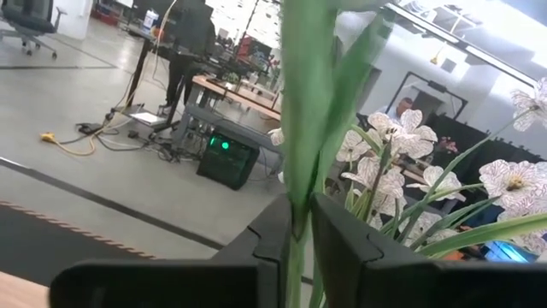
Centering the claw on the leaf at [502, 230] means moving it 10.7 cm to the right and 3.0 cm down.
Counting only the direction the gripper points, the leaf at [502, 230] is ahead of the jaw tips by 2.4 cm.
